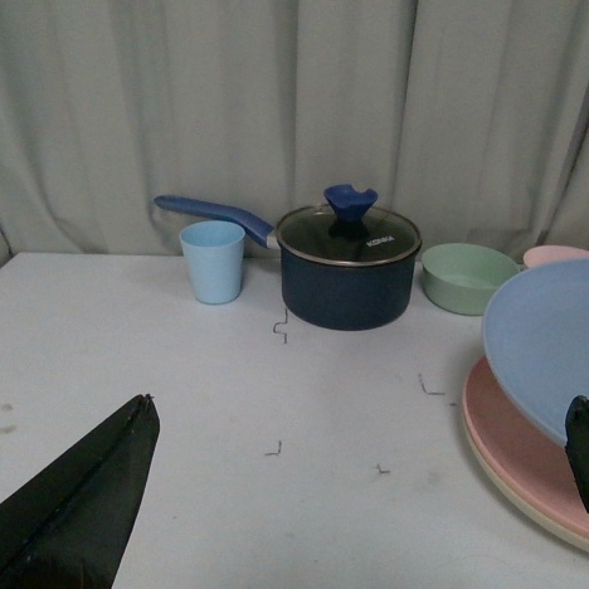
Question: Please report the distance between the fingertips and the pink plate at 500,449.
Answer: Measured from the fingertips, the pink plate at 500,449 is 35.2 cm away.

